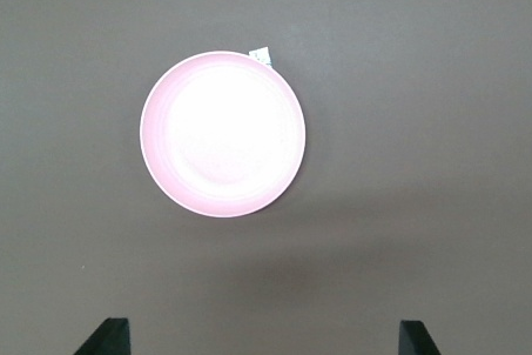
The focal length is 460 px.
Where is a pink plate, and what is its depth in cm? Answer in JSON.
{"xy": [222, 124], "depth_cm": 55.0}
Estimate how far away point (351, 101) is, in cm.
55.6
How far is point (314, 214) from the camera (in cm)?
57.4
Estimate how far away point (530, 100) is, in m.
0.55
